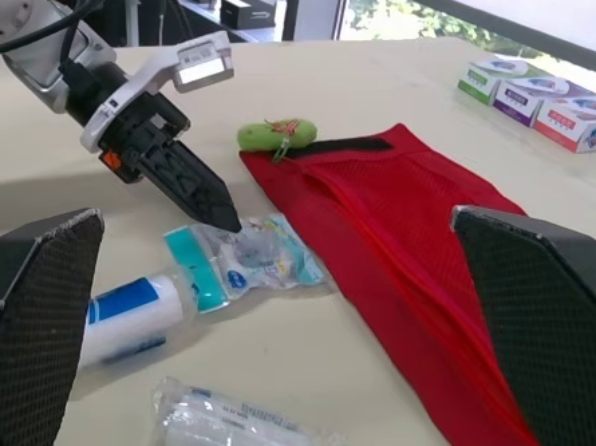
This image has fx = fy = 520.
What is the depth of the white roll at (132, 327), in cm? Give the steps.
Physical size ~ 3.7 cm
Edge pixels: (119, 288), (140, 351)
Size in pixels = sqrt((140 - 119)**2 + (351 - 288)**2) = 66 px
Depth = focal length * physical size / size in pixels = 520 * 3.7 / 66 = 29.2 cm
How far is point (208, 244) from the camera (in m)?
0.347
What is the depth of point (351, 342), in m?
0.305
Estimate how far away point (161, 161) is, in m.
0.348
